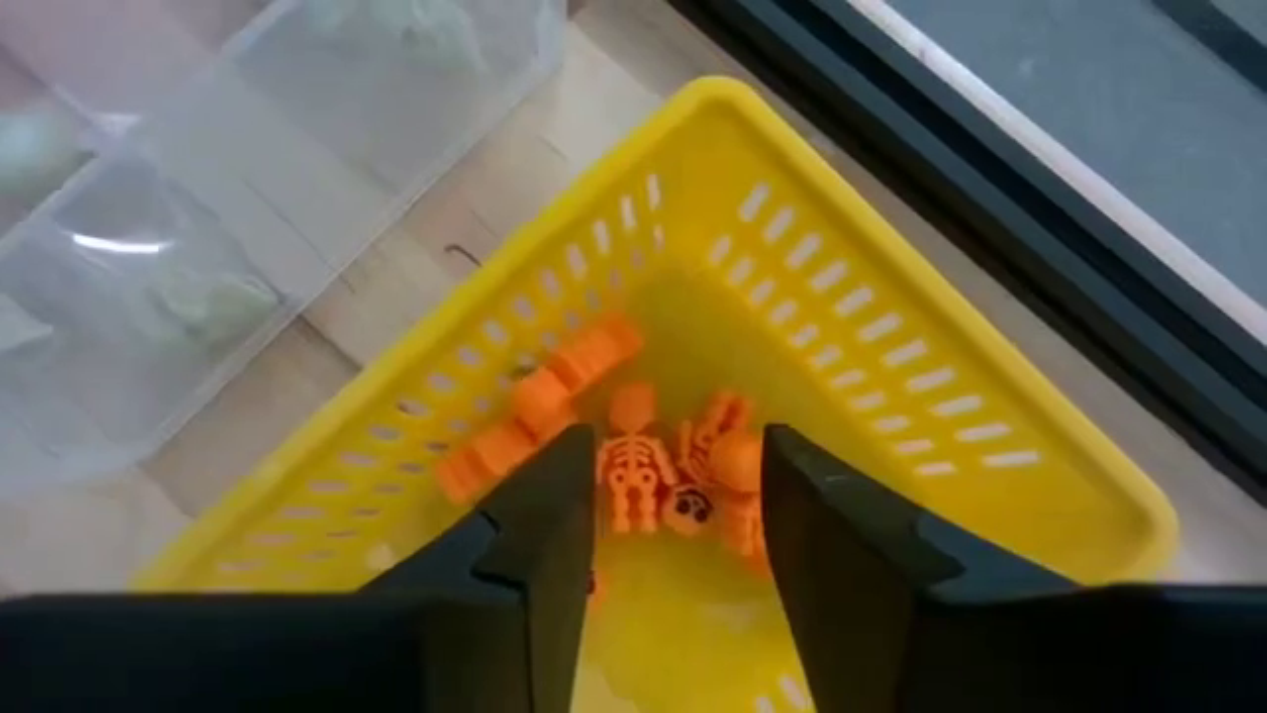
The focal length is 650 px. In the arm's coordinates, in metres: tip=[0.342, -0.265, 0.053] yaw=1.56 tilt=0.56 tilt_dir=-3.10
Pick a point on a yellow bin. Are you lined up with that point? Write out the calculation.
Yellow bin: at (709, 236)
Where the gripper would land: (680, 469)
Gap right in the picture ≈ 0.006 m
Gap up in the picture ≈ 0.054 m
Picture right, in the arm's axes = (cos(yaw), sin(yaw)) = (cos(1.56), sin(1.56)) = (0.011, 1.000)
Picture up, in the arm's axes = (-sin(yaw), cos(yaw)) = (-1.000, 0.011)
Move = gap right × picture right + gap up × picture up = 0.006 × (0.011, 1.000) + 0.054 × (-1.000, 0.011) = (-0.054, 0.007) m
Goal = tip + move = (0.342, -0.265) + (-0.054, 0.007) = (0.288, -0.258) m
Distance to move = √((-0.054)² + 0.007²) = 0.054 m
Lined up (within 0.02 m)? 0.054 ≥ 0.02, so no
